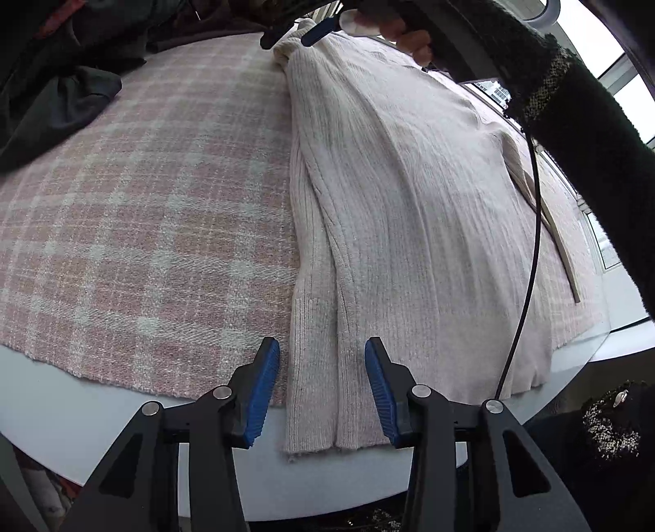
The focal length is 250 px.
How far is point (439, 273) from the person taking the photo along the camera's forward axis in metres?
0.17

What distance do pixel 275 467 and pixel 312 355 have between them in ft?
0.22

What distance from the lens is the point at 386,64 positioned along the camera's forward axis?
0.32m

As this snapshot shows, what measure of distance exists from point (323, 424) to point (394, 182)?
0.574 feet

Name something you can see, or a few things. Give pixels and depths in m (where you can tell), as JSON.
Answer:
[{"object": "cream ribbed sweater", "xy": [393, 196], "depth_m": 0.180}, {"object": "pink plaid cloth", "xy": [142, 212], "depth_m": 0.120}, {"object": "worktop", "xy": [82, 430]}]

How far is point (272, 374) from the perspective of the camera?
103mm

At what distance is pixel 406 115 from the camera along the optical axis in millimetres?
252

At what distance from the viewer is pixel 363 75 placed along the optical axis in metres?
0.26

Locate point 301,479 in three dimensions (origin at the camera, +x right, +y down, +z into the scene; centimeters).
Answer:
(-1.3, 11.0, 10.4)

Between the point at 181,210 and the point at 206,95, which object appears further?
the point at 206,95

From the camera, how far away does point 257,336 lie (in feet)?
0.41

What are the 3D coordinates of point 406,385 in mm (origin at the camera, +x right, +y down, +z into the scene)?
(29, 39, 81)

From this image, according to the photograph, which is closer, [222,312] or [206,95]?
[222,312]

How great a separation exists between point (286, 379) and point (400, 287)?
0.09m

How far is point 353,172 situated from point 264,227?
0.261 ft

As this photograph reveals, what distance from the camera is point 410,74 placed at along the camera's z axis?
0.34 m

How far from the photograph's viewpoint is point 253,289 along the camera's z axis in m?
0.13
